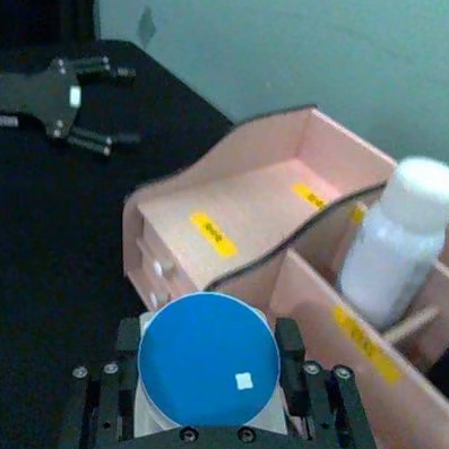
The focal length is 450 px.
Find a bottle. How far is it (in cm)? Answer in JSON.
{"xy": [397, 244], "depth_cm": 23.8}
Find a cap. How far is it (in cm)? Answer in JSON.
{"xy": [422, 195], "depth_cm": 22.0}
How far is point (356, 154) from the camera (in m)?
0.37
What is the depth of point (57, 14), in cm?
93.7
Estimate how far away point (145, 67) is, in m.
0.79
